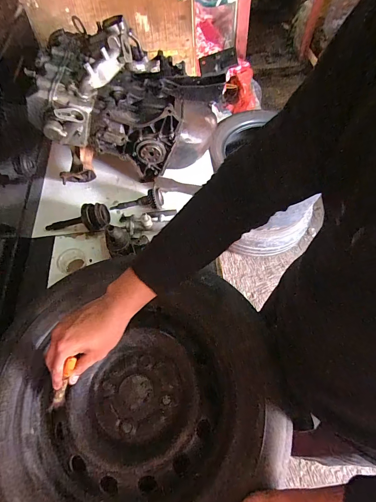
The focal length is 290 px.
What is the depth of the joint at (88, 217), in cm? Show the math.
Edges: (46, 226), (108, 226)
True span ~ 18.1 cm
Apparent span = 108 - 46 = 62 px
Depth = focal length * true span / apparent span = 290 * 18.1 / 62 = 84.7 cm
